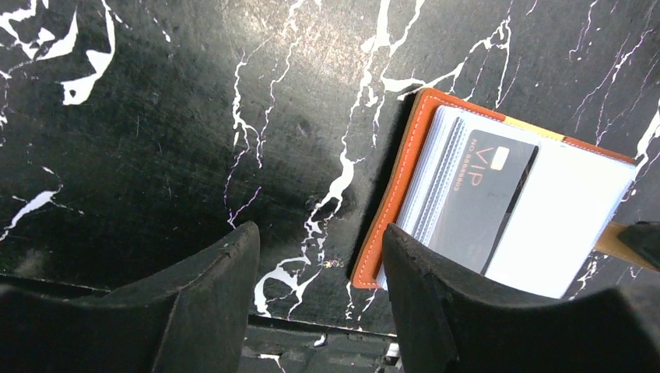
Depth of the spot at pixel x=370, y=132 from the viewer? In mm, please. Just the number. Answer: 153
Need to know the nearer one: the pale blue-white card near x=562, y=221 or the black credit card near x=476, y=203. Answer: black credit card
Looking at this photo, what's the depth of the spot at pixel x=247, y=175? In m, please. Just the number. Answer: 0.141
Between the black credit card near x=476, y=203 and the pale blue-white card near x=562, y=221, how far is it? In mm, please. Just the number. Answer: 68
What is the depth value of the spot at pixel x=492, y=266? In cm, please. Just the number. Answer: 19.0
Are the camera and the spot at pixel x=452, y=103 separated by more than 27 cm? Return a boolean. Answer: false
